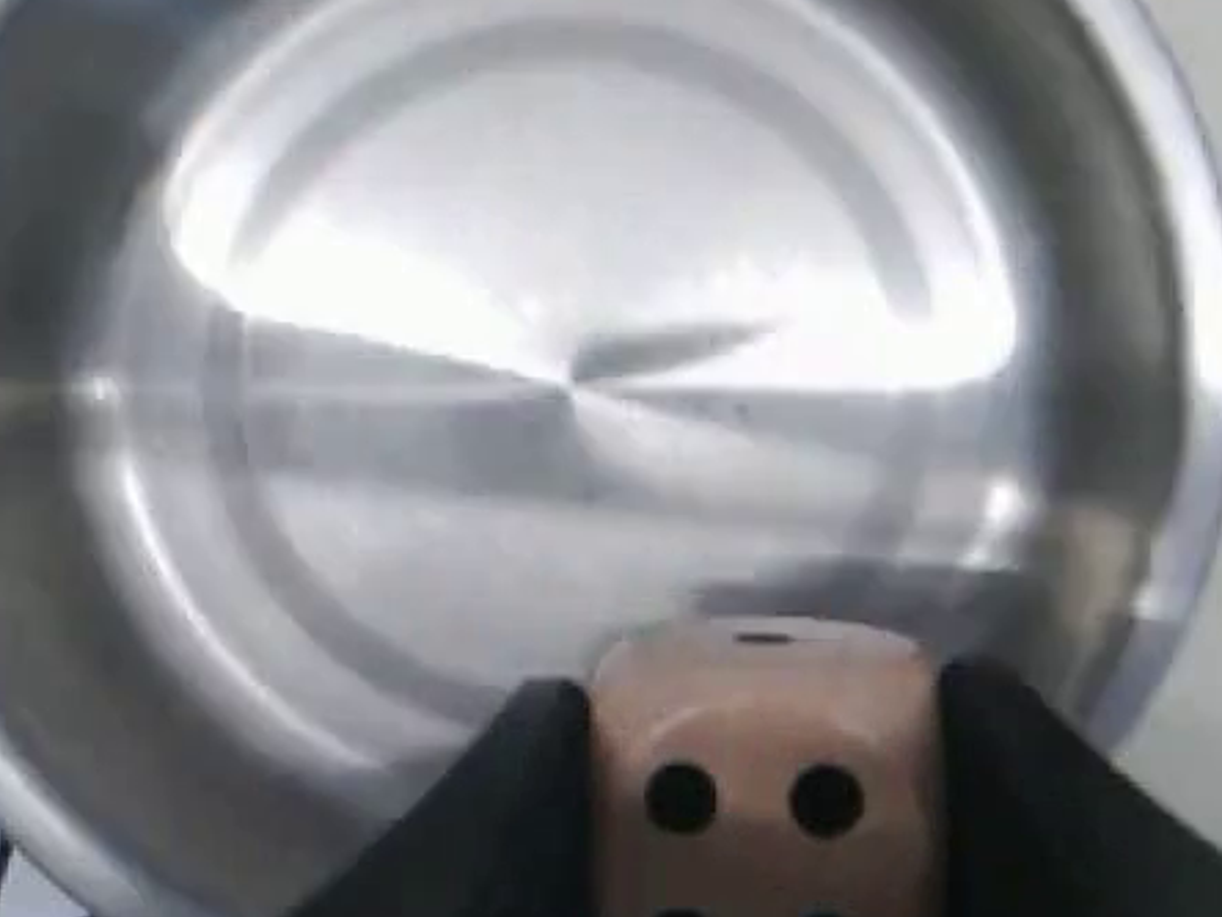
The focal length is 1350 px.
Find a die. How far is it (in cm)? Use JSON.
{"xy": [769, 750], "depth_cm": 10.6}
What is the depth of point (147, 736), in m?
0.200
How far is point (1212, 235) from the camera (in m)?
0.172
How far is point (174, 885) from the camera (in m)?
0.182
